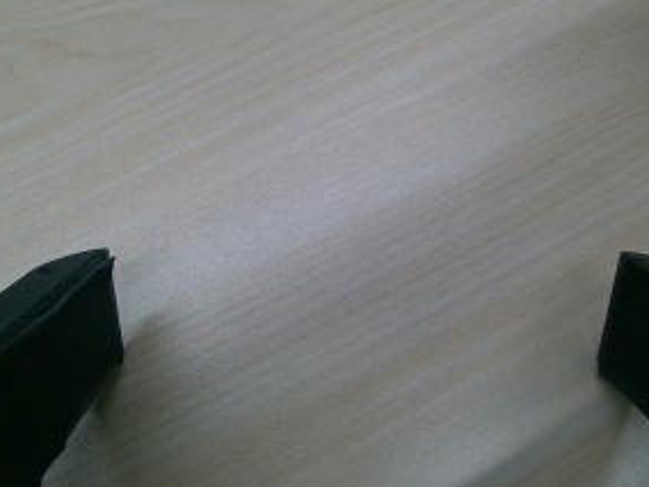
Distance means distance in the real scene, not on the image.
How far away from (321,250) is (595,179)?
0.068 m

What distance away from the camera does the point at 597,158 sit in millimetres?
121

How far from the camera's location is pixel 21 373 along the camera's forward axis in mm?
62

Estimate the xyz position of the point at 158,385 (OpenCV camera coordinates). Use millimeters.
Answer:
(-33, 28, 98)

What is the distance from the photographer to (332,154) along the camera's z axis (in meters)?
0.121

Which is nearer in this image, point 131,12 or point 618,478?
point 618,478

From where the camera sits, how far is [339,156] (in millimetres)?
121

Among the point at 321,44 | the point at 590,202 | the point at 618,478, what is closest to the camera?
the point at 618,478

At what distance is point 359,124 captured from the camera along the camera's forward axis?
0.125 meters

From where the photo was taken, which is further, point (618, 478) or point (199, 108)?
point (199, 108)

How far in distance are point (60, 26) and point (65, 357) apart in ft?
0.360

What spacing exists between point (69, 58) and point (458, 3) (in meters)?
0.110

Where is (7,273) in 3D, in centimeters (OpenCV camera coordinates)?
(-7.0, 0.7, 10.7)

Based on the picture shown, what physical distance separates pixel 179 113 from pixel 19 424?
0.085 m

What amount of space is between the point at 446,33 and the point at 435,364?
0.302 feet

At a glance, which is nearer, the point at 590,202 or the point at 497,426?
the point at 497,426

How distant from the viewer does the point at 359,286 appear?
107mm

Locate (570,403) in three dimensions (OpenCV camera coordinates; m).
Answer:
(0.048, 0.031, 0.097)

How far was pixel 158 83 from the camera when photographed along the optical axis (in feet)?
0.426

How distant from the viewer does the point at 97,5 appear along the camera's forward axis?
14.2 cm

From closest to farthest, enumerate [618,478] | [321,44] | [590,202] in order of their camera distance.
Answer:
[618,478] < [590,202] < [321,44]

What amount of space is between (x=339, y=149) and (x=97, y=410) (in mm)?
78

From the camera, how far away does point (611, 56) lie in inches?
5.33
